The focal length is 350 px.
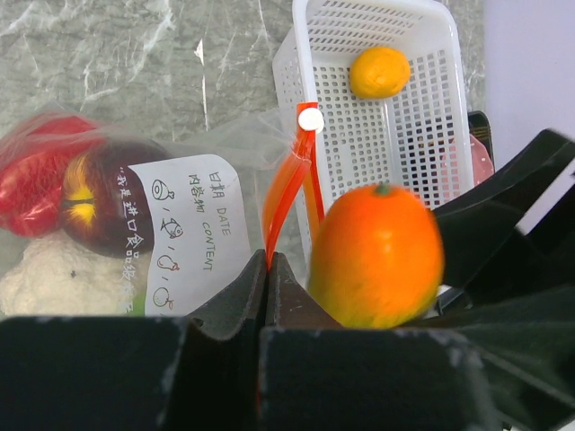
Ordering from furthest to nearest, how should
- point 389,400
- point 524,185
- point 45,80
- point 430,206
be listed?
point 430,206 > point 45,80 > point 524,185 > point 389,400

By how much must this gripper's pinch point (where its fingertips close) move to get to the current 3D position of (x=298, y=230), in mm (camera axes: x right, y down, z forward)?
(21, -2, 289)

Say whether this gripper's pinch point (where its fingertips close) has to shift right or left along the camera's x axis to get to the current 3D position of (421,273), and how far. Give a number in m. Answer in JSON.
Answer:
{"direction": "right", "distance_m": 0.057}

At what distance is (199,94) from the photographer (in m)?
0.36

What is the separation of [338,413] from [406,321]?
0.12 m

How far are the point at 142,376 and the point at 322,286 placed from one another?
119 mm

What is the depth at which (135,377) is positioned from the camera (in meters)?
0.03

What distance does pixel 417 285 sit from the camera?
0.13m

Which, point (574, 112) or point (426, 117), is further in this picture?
point (574, 112)

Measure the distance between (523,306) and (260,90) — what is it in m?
0.35

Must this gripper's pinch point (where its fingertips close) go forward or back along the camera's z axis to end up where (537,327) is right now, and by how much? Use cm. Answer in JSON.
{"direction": "back", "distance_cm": 2.7}

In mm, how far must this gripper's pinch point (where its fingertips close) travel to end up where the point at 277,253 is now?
11

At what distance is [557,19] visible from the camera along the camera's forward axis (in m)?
0.63

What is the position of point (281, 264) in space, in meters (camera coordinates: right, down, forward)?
(-0.002, 0.016, 0.124)

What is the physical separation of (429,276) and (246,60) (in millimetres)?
342

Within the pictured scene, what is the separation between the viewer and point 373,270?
0.13 metres

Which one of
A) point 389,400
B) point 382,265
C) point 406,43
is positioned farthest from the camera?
point 406,43

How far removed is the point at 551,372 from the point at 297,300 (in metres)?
0.12

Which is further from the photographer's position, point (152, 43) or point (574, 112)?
point (574, 112)

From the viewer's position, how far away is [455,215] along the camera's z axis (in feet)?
0.59

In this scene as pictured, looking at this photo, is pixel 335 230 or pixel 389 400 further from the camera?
pixel 335 230

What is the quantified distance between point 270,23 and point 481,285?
1.196ft

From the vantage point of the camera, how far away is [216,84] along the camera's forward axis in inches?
14.74

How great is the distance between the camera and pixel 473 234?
7.41 inches

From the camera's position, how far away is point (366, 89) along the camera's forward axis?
445mm

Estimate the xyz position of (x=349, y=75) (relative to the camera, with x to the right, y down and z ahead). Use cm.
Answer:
(8.3, -18.5, 45.6)

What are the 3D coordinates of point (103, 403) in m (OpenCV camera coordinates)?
(-0.015, 0.015, 0.029)
